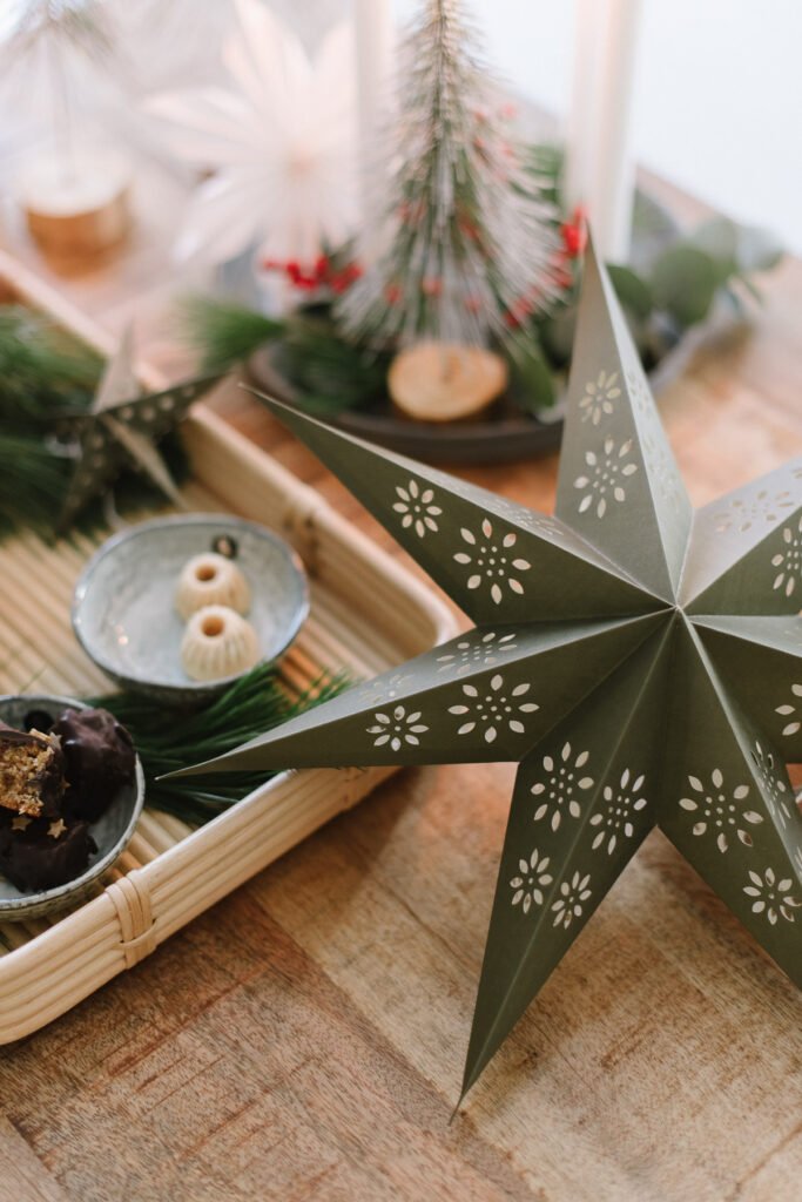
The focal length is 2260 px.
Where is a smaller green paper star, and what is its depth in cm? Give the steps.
Location: (126, 432)
Endpoints: (60, 528), (202, 377)
Span in the image = sqrt((202 - 60)^2 + (528 - 377)^2) = 207 px
Physical span ≈ 10.3 cm
Distance from the camera = focal length * physical span / span in the image = 2260 * 10.3 / 207 = 112.5 cm
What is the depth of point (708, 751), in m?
0.926
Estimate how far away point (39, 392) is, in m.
1.180
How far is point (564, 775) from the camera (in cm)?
93.4
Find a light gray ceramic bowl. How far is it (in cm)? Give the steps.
Location: (152, 616)
Endpoints: (74, 632), (301, 566)
Span in the image = sqrt((301 - 74)^2 + (632 - 566)^2) = 236 px
Physical span ≈ 11.3 cm
Distance from the camera = focal length * physical span / span in the image = 2260 * 11.3 / 236 = 108.2 cm
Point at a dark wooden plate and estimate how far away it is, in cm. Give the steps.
Location: (453, 436)
Endpoints: (255, 385), (678, 373)
Span in the image = sqrt((678 - 255)^2 + (385 - 373)^2) = 423 px
Physical span ≈ 22.0 cm
Distance from the camera = focal length * physical span / span in the image = 2260 * 22.0 / 423 = 117.5 cm
